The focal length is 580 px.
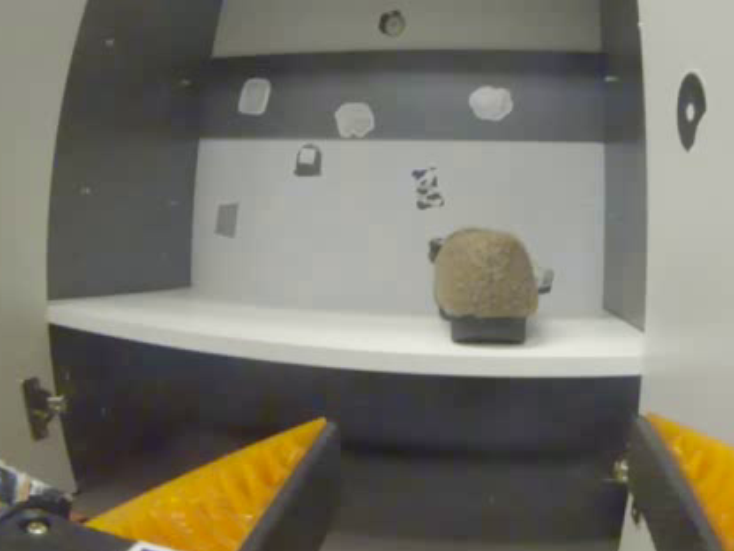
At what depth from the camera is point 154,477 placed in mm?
507

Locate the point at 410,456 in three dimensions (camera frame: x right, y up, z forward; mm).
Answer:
(39, -227, 594)

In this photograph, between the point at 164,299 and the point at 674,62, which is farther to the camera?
the point at 164,299

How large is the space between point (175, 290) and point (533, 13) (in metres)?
0.58

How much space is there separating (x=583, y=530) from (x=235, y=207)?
0.55 metres

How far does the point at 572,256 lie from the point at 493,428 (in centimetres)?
23.5

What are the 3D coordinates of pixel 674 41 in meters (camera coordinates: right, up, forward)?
(0.163, 0.142, 0.246)

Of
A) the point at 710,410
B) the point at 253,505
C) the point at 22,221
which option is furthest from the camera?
the point at 22,221

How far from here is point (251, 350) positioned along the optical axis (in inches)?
15.29

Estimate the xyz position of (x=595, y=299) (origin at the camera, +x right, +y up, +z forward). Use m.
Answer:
(0.248, -0.035, 0.582)

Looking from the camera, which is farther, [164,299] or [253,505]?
[164,299]

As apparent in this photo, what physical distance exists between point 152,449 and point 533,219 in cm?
51.8

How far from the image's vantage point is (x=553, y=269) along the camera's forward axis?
594mm

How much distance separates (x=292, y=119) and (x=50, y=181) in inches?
12.78

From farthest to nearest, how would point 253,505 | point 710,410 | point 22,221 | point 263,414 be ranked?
1. point 263,414
2. point 22,221
3. point 710,410
4. point 253,505

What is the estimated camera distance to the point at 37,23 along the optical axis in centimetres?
36.2

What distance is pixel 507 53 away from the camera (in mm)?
588

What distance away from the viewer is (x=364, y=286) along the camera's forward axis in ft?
2.15

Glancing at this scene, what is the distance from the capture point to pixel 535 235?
597mm

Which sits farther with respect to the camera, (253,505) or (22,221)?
(22,221)

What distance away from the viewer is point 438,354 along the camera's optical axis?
1.183ft

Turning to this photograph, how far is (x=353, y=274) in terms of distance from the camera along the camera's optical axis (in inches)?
25.84

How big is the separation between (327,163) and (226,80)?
189 millimetres
